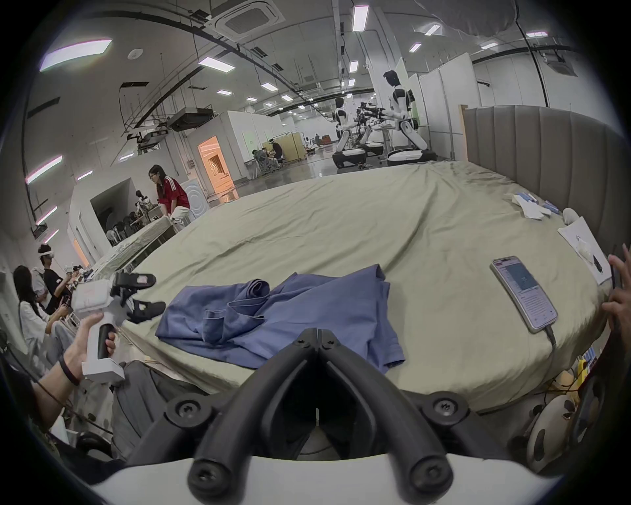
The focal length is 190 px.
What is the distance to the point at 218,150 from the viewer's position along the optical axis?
6374mm

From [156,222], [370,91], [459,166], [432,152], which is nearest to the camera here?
[459,166]

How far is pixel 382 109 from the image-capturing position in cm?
181.0

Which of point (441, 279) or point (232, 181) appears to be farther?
point (232, 181)

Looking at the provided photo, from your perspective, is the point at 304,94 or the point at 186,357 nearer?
the point at 186,357

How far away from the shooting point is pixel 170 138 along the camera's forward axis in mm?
5134

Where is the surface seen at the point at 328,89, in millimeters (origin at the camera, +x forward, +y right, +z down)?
(5950, 554, -6928)

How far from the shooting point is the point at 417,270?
0.28 m

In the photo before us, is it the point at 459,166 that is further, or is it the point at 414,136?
the point at 414,136

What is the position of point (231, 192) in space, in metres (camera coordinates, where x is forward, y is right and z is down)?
(6.101, -3.017, -2.186)

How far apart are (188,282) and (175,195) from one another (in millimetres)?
2220

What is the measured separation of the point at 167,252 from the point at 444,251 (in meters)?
1.09

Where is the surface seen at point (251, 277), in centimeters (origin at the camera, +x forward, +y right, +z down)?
(38.0, -13.6, 5.4)

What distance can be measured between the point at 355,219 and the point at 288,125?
28.246 ft

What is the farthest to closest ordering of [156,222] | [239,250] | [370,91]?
[370,91] → [156,222] → [239,250]

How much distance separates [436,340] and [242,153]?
26.160ft

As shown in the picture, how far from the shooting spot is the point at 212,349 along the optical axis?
0.766ft

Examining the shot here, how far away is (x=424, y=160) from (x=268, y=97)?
310.31 inches

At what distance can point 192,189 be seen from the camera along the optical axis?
249.9cm

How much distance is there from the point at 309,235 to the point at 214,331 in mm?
319

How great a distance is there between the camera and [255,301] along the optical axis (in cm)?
27.2

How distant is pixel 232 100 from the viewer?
6.09 meters

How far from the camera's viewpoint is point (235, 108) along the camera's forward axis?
6.45 meters
